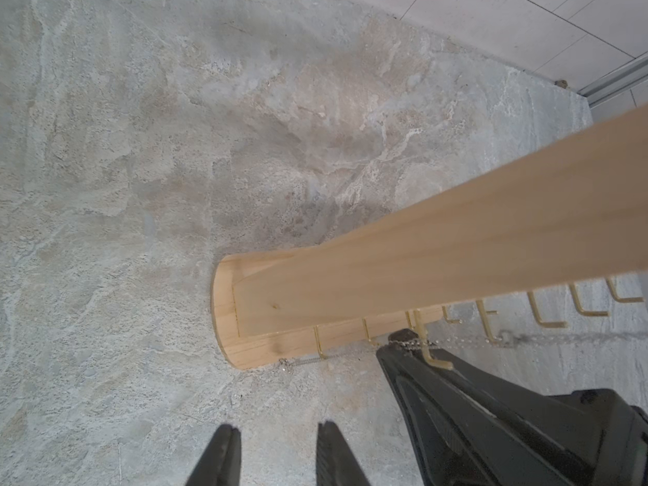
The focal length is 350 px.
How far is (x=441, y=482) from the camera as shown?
0.614ft

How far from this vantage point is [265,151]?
1.074 feet

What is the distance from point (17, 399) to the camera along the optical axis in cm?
19.5

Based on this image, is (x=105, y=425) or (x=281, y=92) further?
(x=281, y=92)

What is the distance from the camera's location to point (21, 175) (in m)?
0.219

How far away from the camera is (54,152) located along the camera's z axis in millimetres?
233

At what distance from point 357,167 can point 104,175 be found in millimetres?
245

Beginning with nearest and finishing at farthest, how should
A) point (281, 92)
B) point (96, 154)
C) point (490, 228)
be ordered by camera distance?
point (490, 228) → point (96, 154) → point (281, 92)

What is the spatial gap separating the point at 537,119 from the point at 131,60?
59.6 cm

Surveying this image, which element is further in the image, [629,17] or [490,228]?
[629,17]

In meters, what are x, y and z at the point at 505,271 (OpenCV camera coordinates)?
(0.043, 0.006, 0.092)

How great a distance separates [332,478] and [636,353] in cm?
69.1

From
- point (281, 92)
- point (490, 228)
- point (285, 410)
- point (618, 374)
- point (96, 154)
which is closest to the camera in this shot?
point (490, 228)

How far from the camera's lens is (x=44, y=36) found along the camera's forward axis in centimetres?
24.6

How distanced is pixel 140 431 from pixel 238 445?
0.608 ft

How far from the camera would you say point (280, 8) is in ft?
1.240

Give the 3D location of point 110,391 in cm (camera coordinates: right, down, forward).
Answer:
(-14.6, 9.5, 22.3)

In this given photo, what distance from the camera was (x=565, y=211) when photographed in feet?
0.261

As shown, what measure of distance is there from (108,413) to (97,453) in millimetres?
23

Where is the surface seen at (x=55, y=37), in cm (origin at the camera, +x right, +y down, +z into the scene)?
(-21.5, -15.5, 25.0)

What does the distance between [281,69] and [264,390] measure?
0.292 meters

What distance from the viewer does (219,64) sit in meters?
0.322
